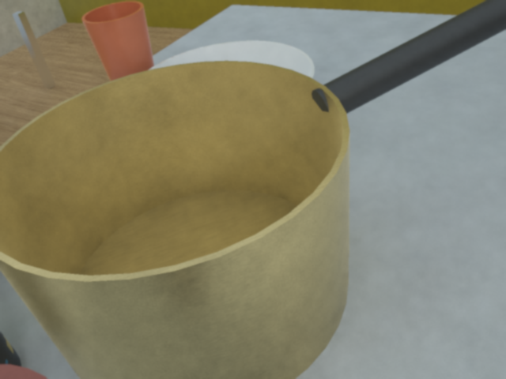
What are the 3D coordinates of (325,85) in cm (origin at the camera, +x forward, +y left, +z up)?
(28.5, -4.3, 6.1)

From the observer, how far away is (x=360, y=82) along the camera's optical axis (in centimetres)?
28.1

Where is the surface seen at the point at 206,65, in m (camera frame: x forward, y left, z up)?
(0.336, 0.032, 0.087)

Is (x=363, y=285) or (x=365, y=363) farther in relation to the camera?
(x=363, y=285)

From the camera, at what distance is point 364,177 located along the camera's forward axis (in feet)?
1.299

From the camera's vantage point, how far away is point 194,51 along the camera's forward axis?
0.544m

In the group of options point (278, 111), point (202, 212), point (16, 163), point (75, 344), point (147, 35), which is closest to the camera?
point (75, 344)

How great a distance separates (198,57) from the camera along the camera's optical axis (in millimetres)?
547

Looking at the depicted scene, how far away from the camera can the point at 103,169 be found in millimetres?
355

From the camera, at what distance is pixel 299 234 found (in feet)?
0.677

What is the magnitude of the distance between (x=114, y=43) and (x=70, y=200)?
226mm

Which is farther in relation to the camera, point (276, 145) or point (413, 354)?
point (276, 145)

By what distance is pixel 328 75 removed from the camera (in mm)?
551

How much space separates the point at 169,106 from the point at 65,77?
2.407m

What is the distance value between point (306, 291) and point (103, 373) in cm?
10.8

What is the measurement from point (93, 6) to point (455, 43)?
10.550 feet

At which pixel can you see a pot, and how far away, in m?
(194, 198), 0.400 m

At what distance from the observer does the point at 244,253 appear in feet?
0.627
